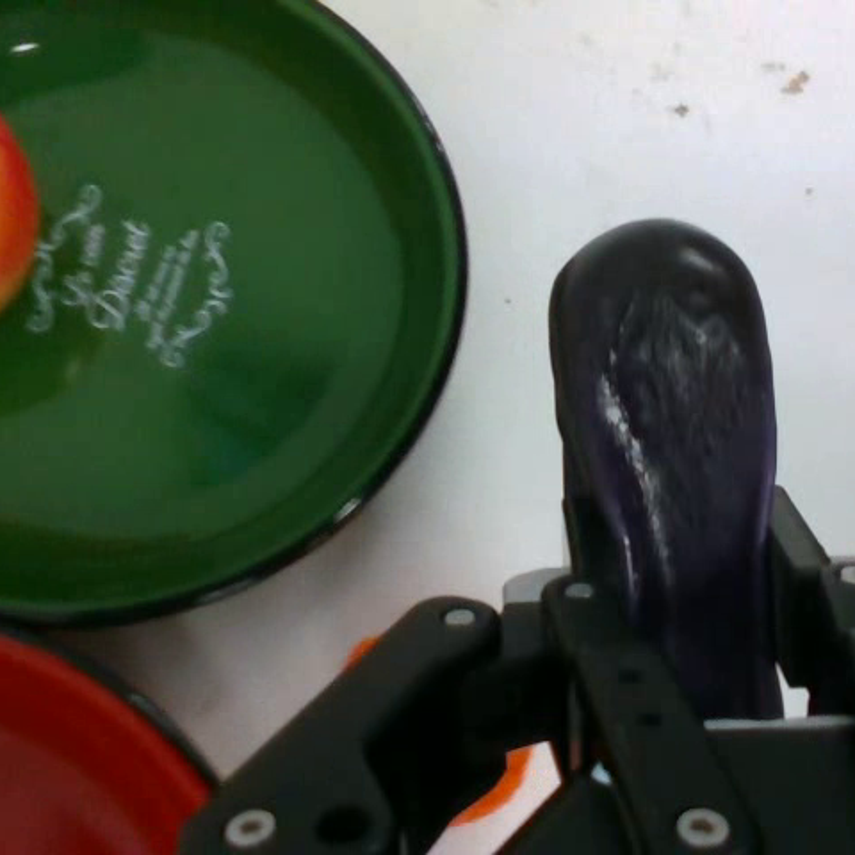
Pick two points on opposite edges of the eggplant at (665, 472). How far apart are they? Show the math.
Physical size ~ 3.5 cm
Edges: (566, 480), (775, 464)
Size in the image = sqrt((775 - 566)**2 + (480 - 464)**2) = 210 px
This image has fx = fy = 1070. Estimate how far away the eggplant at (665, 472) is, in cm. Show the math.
Depth = focal length * physical size / size in the image = 1070 * 3.5 / 210 = 17.8 cm
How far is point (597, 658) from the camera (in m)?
0.125
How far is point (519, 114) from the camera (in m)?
0.388
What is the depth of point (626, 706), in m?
0.113
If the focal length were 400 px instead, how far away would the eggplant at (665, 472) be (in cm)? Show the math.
Depth = focal length * physical size / size in the image = 400 * 3.5 / 210 = 6.7 cm
